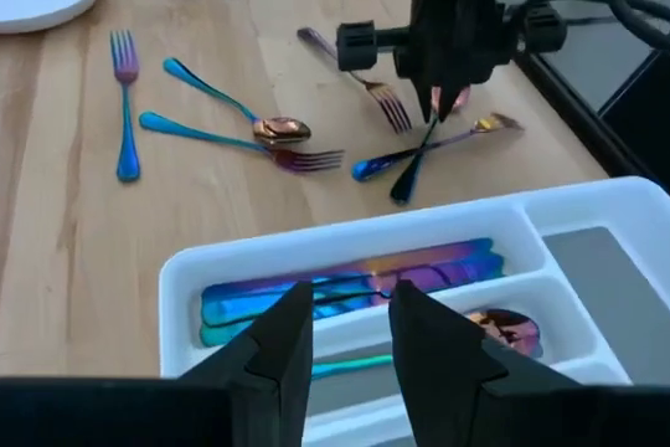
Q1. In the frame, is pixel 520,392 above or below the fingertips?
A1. below

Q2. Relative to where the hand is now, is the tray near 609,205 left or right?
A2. right

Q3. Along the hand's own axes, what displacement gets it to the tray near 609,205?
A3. 23.8 cm to the right / 4.7 cm down / 22.6 cm forward

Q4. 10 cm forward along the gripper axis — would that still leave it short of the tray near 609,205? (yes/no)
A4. yes

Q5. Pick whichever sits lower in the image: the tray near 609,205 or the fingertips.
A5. the fingertips

